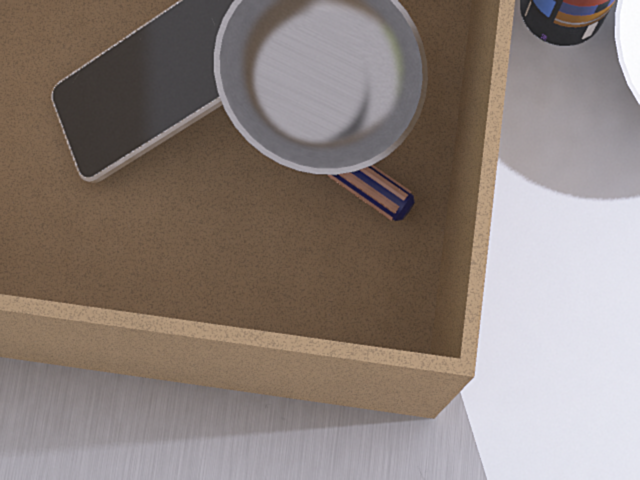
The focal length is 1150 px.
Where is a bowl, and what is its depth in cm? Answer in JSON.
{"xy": [321, 79], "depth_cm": 63.0}
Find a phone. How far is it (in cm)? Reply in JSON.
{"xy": [141, 88], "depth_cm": 66.3}
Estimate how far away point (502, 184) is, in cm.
68.7
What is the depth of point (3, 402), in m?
0.653
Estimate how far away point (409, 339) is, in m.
0.660
